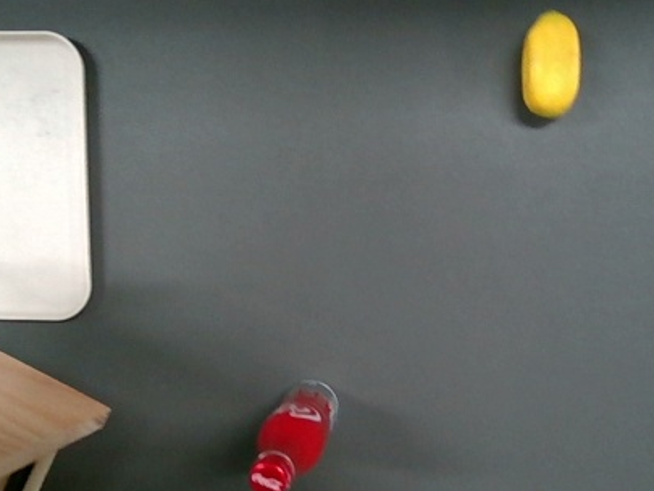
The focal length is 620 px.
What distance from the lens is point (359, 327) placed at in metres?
0.592

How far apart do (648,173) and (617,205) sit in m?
0.040

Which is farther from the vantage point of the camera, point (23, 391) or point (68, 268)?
point (68, 268)

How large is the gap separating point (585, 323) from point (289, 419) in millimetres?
294

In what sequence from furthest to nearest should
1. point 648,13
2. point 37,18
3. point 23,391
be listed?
point 37,18 → point 648,13 → point 23,391

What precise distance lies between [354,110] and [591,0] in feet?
0.775

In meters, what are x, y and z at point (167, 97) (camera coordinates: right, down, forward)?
(-0.149, -0.137, 0.610)

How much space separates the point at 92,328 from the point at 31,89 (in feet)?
0.769

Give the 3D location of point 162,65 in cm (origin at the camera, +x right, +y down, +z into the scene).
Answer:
(-15.2, -16.7, 61.0)

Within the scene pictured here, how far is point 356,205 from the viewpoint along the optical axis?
59.0cm

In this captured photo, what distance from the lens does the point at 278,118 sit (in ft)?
1.962

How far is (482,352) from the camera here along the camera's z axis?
0.579 m

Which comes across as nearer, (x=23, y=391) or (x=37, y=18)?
(x=23, y=391)

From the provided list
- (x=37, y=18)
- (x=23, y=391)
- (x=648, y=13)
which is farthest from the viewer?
(x=37, y=18)

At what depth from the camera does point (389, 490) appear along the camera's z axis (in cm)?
59.0

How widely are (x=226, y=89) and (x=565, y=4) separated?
32.0 centimetres

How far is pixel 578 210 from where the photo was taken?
0.567 m

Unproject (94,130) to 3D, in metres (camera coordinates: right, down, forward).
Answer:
(-0.219, -0.108, 0.617)

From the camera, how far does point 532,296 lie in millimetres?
573

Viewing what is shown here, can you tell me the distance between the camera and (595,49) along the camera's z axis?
0.564 meters

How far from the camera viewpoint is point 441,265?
58.2 centimetres

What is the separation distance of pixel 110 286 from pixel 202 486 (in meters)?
0.217
